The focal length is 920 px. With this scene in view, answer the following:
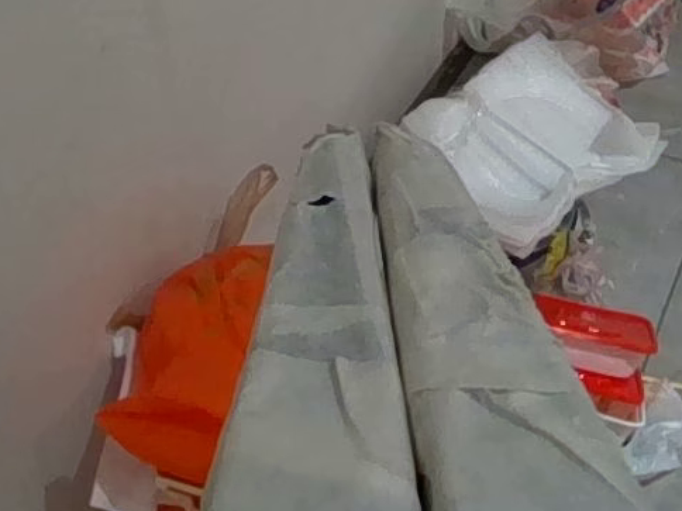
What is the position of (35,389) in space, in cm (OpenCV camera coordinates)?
(-22.0, 9.6, 65.0)

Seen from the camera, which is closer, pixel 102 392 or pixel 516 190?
pixel 102 392

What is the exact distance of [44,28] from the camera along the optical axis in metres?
0.52

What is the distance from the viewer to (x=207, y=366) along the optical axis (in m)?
0.61

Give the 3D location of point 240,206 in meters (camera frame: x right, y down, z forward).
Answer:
(-0.086, -0.042, 0.762)

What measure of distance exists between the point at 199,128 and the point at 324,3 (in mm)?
212

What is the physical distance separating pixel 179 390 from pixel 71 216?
141 mm

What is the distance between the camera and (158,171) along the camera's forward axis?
69.2 centimetres

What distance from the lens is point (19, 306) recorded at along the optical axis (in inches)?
23.56

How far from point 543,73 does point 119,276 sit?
0.60 meters

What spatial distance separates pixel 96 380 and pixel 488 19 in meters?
0.72

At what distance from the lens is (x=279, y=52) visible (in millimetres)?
803

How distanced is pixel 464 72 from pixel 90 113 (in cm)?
80.1

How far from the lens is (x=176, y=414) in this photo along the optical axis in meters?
0.59

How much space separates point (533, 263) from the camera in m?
0.98

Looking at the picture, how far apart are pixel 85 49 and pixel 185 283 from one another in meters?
0.20

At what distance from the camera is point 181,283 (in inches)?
26.72

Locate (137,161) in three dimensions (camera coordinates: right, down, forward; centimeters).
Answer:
(-15.0, -6.9, 65.9)

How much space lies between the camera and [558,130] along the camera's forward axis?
1.03 metres
